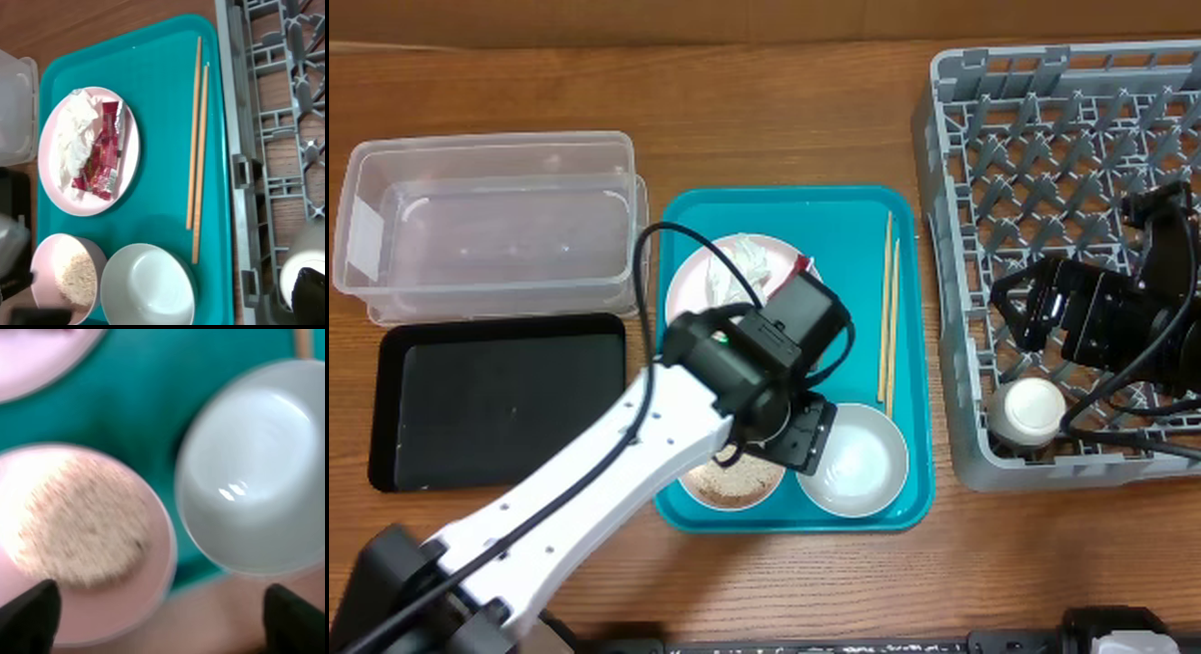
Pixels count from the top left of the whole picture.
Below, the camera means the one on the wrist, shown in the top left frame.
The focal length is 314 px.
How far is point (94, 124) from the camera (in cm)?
42.9
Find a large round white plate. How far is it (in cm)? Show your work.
Location: (65, 194)
Edge pixels: (82, 215), (96, 86)
Span in pixels = √((96 - 82)² + (215 - 86)²) = 130 px
True span ≈ 18.3 cm
Depth = focal length · true span / span in pixels = 314 · 18.3 / 130 = 44.2 cm
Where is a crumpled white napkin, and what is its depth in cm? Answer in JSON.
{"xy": [70, 132], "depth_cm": 44.9}
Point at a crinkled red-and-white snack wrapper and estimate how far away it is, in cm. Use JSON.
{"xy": [101, 150], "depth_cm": 42.2}
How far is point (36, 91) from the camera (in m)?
0.53
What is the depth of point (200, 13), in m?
0.40
